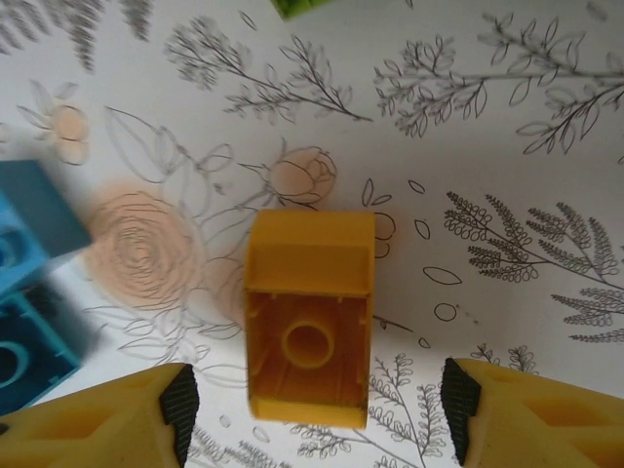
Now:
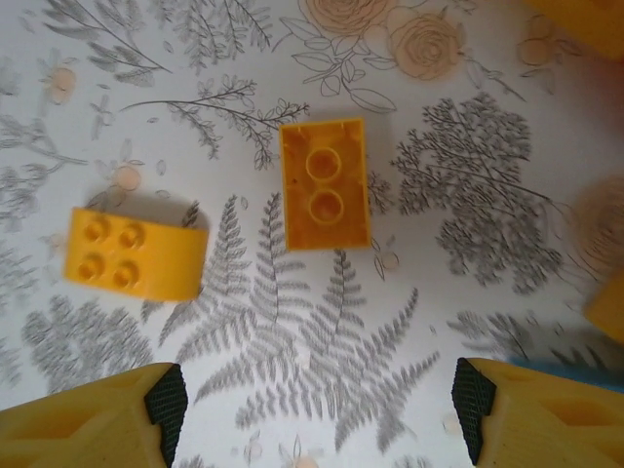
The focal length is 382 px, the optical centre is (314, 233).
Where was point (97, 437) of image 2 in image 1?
on the gripper
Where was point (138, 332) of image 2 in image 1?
out of view
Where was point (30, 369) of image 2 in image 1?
out of view
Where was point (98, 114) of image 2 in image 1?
out of view
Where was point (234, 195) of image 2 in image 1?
out of view
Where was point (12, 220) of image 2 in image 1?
out of view
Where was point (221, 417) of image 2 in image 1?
out of view
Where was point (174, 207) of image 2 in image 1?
out of view
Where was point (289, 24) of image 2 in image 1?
out of view
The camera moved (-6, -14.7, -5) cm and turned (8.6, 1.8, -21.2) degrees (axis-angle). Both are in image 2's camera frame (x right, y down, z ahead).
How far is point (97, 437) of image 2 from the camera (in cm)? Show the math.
In image 1: it moves with the camera, so can't triangulate
Estimated depth ≈ 6.0 cm
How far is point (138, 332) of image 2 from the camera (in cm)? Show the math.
In image 1: out of view, so can't triangulate
Estimated depth ≈ 17.7 cm
